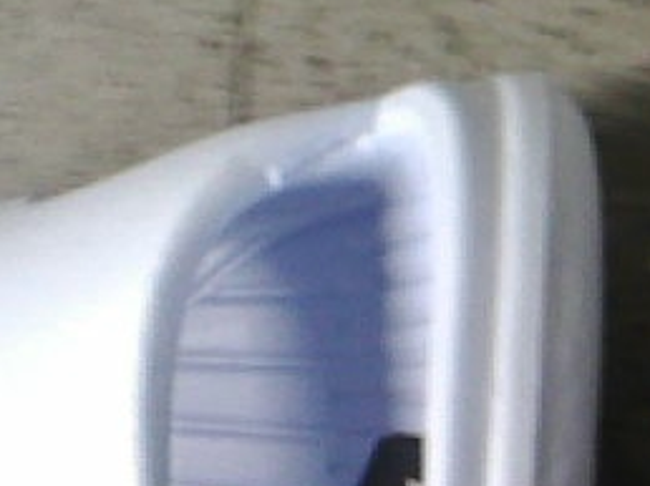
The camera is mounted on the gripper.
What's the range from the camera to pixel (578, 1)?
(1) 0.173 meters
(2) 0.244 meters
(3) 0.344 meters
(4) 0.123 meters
1
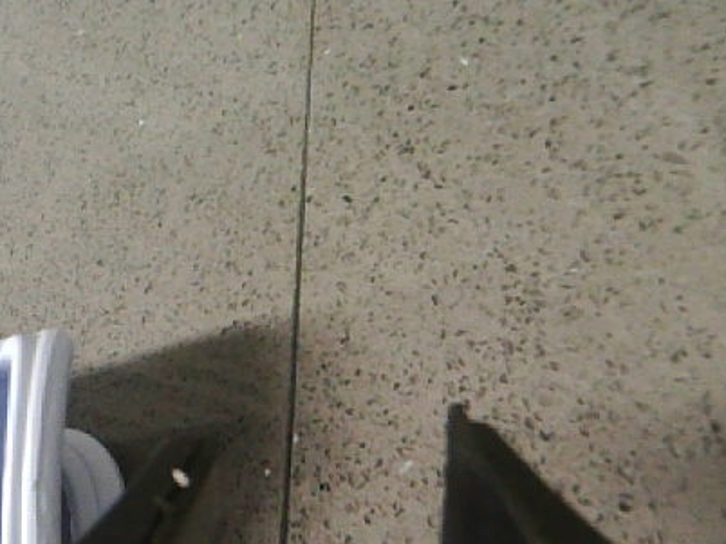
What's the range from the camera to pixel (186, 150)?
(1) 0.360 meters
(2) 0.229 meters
1
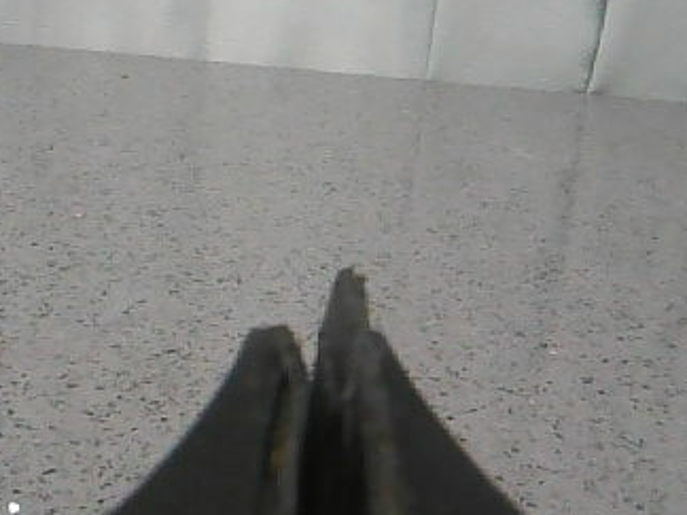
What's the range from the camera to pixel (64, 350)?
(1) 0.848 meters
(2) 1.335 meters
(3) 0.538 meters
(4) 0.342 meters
4
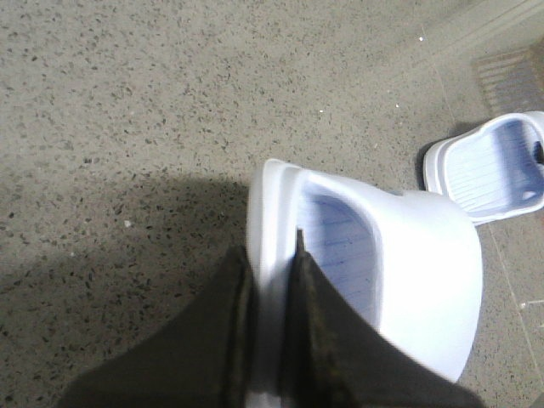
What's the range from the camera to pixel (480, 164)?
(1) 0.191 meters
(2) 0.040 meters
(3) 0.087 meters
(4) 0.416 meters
4
